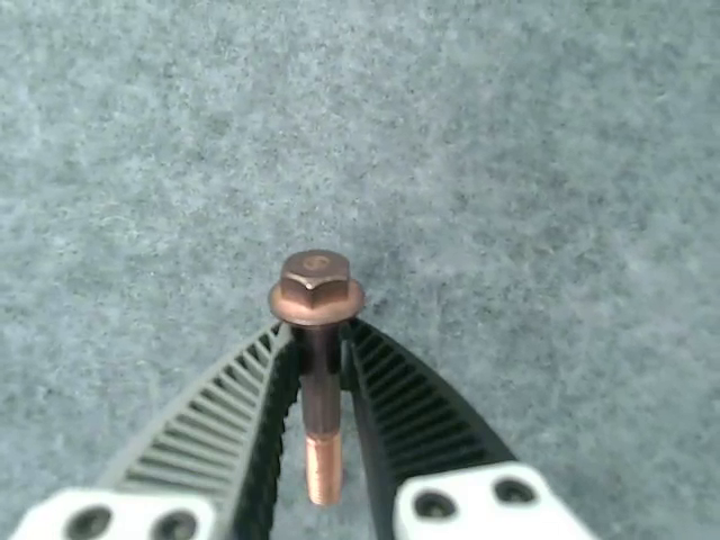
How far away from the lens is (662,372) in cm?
15.9

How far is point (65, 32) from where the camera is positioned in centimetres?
17.1

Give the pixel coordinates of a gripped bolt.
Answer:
(321,350)

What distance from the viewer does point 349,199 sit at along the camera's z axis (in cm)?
16.2

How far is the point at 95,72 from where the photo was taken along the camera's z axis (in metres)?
0.168

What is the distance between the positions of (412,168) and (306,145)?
35mm

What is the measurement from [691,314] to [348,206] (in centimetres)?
11.5

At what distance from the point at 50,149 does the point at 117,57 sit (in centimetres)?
3.8

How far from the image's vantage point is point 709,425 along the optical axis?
0.155 metres

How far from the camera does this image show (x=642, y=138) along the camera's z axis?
174 millimetres

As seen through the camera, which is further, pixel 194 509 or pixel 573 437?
pixel 573 437

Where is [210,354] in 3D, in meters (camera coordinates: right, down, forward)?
(-0.045, 0.024, 0.152)

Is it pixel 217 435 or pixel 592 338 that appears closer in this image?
pixel 217 435

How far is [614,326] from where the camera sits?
161 millimetres

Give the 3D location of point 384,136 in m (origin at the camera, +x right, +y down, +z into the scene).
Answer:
(0.008, -0.046, 0.167)

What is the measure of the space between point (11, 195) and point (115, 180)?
33mm

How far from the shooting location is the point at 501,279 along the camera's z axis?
161mm
